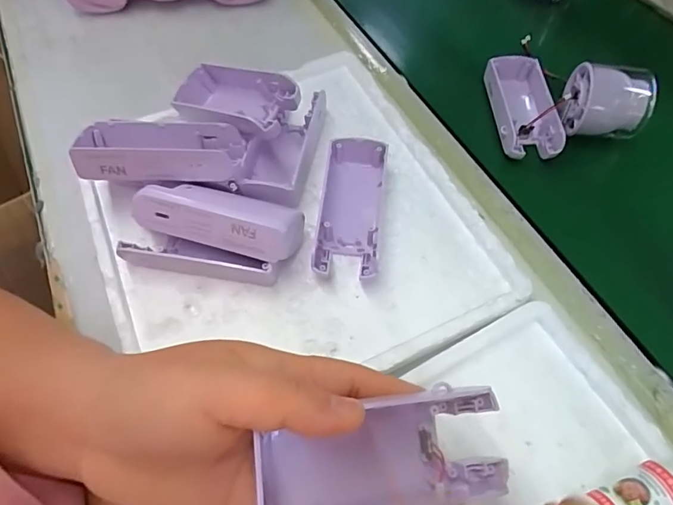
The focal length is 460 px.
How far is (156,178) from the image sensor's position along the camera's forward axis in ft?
1.03

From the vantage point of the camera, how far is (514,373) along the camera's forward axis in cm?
27.6

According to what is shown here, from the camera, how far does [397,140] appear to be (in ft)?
1.24

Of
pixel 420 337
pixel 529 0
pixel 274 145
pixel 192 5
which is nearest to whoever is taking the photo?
pixel 420 337

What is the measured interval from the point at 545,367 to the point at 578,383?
2.0 centimetres

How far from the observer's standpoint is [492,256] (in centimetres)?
31.6

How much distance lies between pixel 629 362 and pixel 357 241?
19.2 centimetres

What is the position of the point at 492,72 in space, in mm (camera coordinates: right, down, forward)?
(143, -165, 424)

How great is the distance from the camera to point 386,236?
329 millimetres

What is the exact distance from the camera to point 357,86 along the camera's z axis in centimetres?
40.0

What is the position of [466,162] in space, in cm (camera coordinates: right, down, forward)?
(10.8, -7.4, 38.4)

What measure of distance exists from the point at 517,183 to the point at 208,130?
0.26m

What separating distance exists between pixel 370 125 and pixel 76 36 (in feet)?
1.12

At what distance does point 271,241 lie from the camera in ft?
0.94

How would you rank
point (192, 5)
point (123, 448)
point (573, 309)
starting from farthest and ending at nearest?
point (192, 5) → point (573, 309) → point (123, 448)

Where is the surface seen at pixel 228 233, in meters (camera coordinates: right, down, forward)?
(-0.068, -0.012, 0.290)

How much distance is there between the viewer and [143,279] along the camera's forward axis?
318mm

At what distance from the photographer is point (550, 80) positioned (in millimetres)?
436

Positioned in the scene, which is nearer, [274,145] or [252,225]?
[252,225]

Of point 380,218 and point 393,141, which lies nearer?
point 380,218

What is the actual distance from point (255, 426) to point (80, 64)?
0.47m

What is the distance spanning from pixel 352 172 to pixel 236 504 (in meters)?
0.24

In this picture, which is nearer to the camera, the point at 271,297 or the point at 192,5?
the point at 271,297
